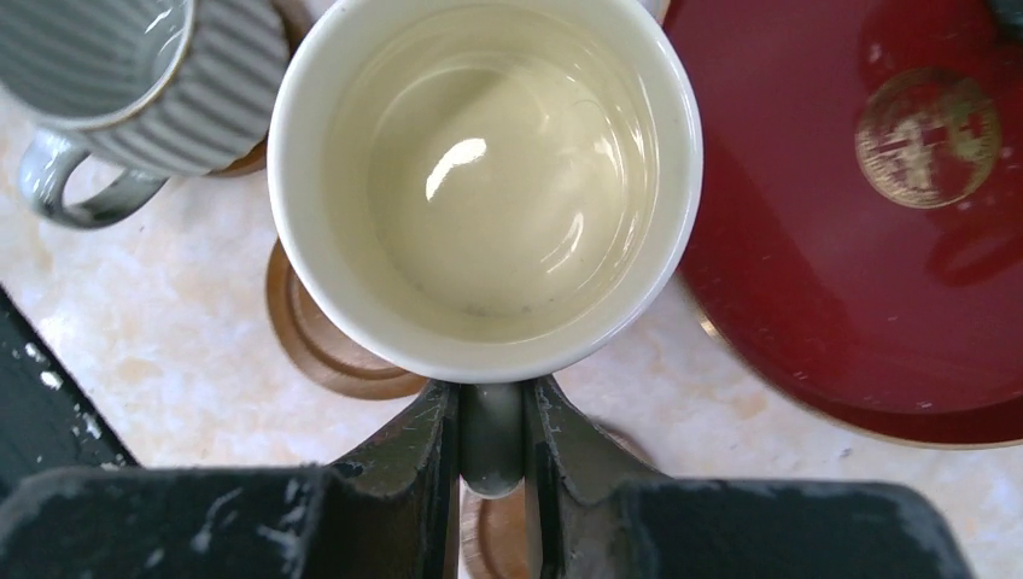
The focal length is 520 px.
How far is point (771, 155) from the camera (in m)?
0.260
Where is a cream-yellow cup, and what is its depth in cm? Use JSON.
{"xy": [483, 181], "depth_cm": 13.3}
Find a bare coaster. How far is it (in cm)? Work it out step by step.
Position in the image: (316, 344)
Endpoints: (264, 284), (387, 398)
Apparent span = √((387 - 264)² + (398 - 284)²) = 168 px
Physical span ≈ 8.5 cm
Distance from the camera = focal length · physical span / apparent span = 520 · 8.5 / 168 = 26.3 cm
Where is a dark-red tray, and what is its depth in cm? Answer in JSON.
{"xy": [869, 302], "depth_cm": 26.3}
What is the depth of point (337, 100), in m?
0.115
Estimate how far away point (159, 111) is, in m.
0.186
